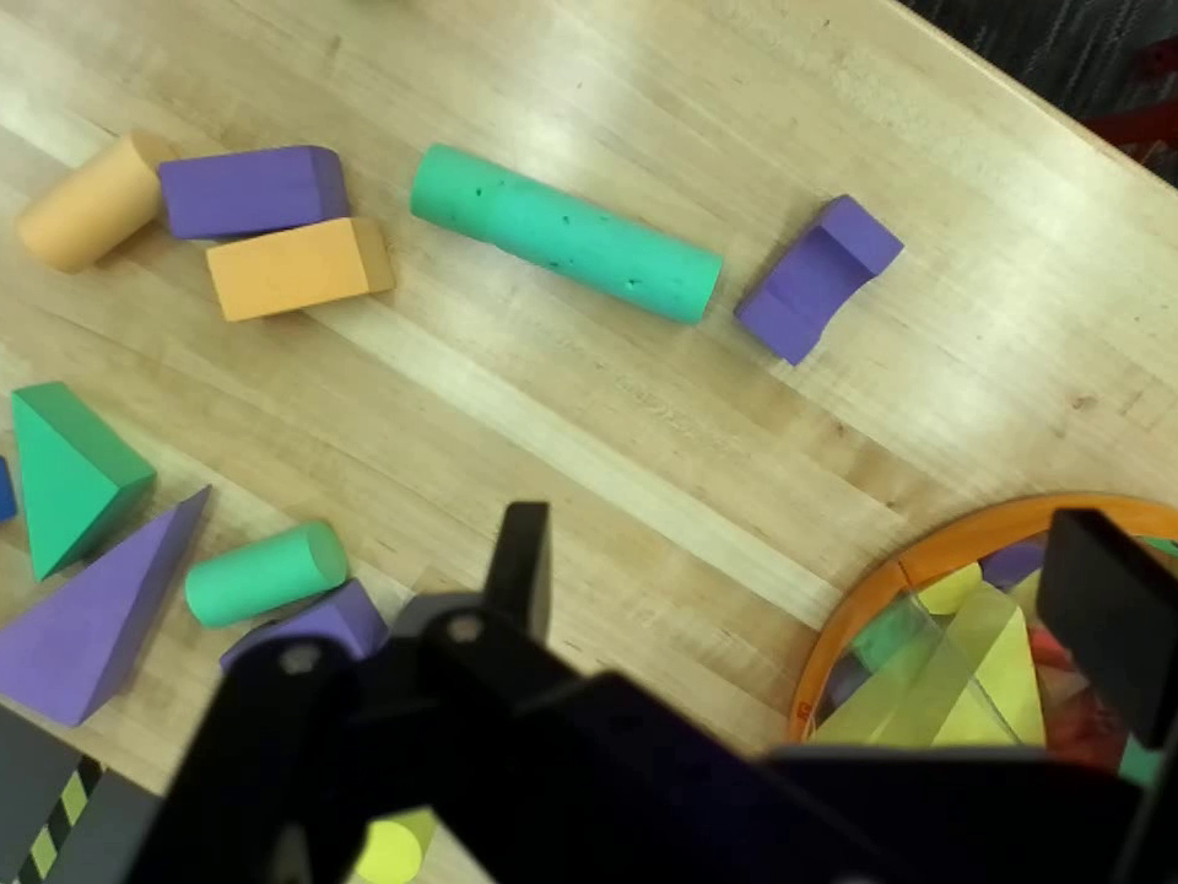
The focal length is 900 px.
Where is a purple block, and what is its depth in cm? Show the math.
Position in the image: (237, 194)
Edges: (166, 203), (343, 182)
Apparent size = √((343 - 166)² + (203 - 182)²) = 178 px
True size ≈ 8.5 cm
Distance = focal length × true size / apparent size = 900 × 8.5 / 178 = 43.0 cm
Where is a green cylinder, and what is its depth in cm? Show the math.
Position in the image: (471, 198)
Edges: (416, 174), (710, 293)
Apparent size = √((710 - 416)² + (293 - 174)²) = 317 px
True size ≈ 15.5 cm
Distance = focal length × true size / apparent size = 900 × 15.5 / 317 = 44.0 cm
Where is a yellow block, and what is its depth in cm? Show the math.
Position in the image: (308, 265)
Edges: (215, 285), (386, 249)
Apparent size = √((386 - 215)² + (285 - 249)²) = 175 px
True size ≈ 8.6 cm
Distance = focal length × true size / apparent size = 900 × 8.6 / 175 = 44.2 cm
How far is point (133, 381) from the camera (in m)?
0.496
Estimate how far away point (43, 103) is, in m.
0.470
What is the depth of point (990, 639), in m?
0.405
